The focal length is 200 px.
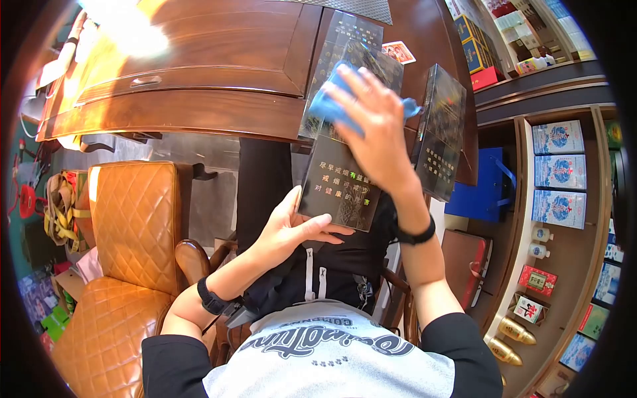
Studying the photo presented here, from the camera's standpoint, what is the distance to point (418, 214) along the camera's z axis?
24.8cm

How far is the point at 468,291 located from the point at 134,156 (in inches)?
74.99

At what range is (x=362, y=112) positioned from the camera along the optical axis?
214mm

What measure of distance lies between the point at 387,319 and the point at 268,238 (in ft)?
4.051

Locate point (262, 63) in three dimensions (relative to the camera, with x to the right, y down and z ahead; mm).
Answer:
(-90, -220, 268)

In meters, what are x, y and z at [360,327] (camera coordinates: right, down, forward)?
(0.063, 0.187, 0.250)

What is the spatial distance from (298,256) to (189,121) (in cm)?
35.5

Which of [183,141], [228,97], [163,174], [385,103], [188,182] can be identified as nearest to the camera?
[385,103]

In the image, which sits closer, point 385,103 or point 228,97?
point 385,103

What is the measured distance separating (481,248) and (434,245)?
2.567 ft

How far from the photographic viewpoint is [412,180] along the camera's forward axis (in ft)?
0.789

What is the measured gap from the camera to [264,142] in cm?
39.9

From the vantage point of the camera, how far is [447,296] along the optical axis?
24.0 cm

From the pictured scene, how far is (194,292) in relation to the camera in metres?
0.249

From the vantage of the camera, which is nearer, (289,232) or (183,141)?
(289,232)

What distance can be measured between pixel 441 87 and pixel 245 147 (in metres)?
0.426

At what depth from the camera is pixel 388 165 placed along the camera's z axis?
225mm

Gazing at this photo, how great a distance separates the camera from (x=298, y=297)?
349mm

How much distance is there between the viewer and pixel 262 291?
368 millimetres

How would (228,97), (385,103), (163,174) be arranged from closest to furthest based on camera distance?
(385,103) < (228,97) < (163,174)

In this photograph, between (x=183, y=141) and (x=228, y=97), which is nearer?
(x=228, y=97)

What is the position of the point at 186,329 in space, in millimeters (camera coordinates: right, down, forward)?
(-199, 197, 213)

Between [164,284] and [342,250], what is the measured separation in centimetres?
58.4
